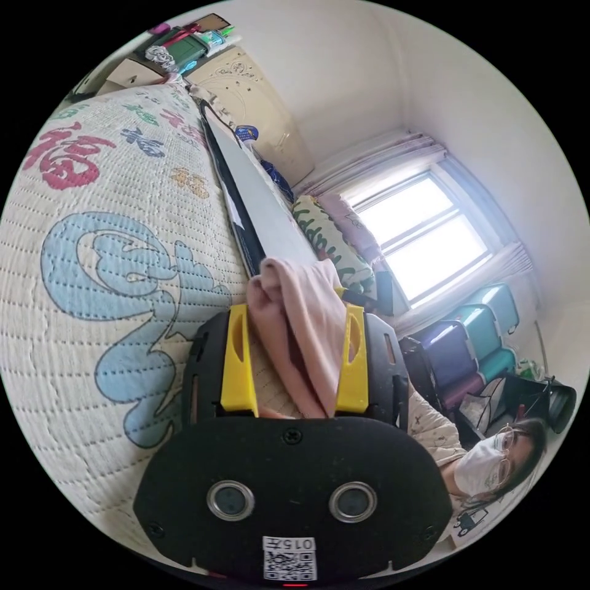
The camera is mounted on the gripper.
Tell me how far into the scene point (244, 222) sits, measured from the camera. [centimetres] Around 33.0 cm
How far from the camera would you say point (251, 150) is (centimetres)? Around 165.0 cm
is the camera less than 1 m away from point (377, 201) No
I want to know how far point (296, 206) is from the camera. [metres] Around 1.777 m
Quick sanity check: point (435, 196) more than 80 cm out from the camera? Yes
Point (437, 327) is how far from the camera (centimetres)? Around 138.0 cm
